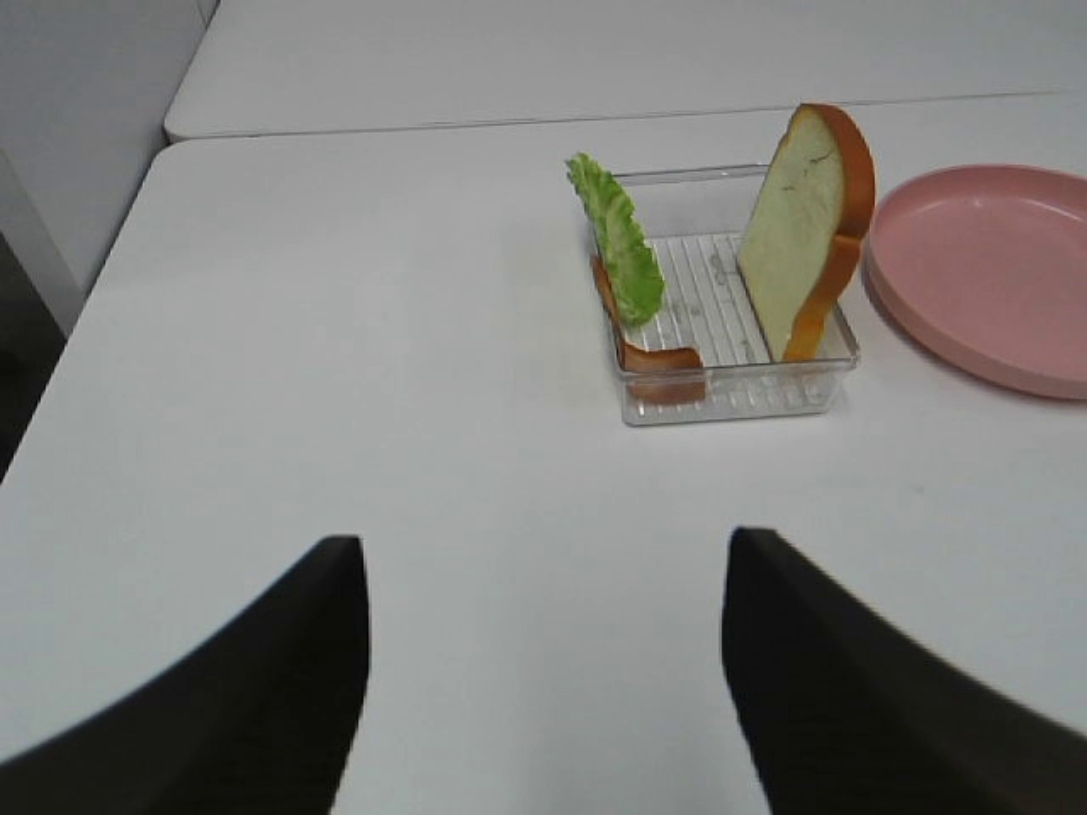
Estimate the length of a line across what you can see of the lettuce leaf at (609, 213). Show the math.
Physical span ≈ 11.4 cm
Edges: (588, 156), (649, 319)
Span in the image = √((649 - 588)² + (319 - 156)²) = 174 px
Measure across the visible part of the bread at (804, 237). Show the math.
Physical span ≈ 13.8 cm
Edges: (767, 340), (849, 117)
Span in the image = √((849 - 767)² + (340 - 117)²) = 238 px
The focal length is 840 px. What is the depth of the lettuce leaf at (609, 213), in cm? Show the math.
Distance from the camera = focal length · physical span / span in the image = 840 · 11.4 / 174 = 55.0 cm
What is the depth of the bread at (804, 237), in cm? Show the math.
Distance from the camera = focal length · physical span / span in the image = 840 · 13.8 / 238 = 48.7 cm
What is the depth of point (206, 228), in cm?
62.3
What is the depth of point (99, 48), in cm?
61.8
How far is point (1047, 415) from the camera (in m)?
0.489
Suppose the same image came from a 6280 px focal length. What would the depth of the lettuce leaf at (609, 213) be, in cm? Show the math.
Distance from the camera = focal length · physical span / span in the image = 6280 · 11.4 / 174 = 411.4 cm
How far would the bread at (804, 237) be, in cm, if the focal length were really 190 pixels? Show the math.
Distance from the camera = focal length · physical span / span in the image = 190 · 13.8 / 238 = 11.0 cm
